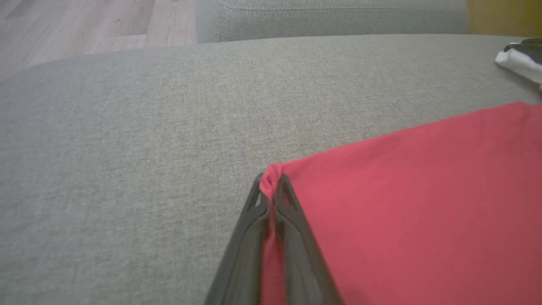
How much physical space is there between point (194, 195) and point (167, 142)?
4.1 cm

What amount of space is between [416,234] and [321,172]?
54 mm

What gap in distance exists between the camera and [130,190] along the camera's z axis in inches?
4.19

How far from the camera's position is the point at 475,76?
17.5 cm

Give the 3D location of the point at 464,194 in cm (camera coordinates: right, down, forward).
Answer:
(10.5, 1.9, 11.0)

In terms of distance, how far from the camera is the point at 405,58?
0.616 feet

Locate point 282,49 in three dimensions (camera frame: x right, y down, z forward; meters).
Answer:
(0.009, -0.104, 0.194)

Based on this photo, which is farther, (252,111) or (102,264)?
(252,111)

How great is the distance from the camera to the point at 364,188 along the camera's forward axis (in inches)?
4.36

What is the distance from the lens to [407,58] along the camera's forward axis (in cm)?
18.9

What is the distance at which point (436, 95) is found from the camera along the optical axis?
0.506 ft

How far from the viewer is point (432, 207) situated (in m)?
0.11

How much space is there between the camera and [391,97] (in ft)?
0.49

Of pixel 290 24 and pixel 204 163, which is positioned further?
pixel 290 24

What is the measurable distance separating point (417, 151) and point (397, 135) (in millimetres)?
15

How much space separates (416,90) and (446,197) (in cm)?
9.0

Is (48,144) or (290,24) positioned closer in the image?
(48,144)
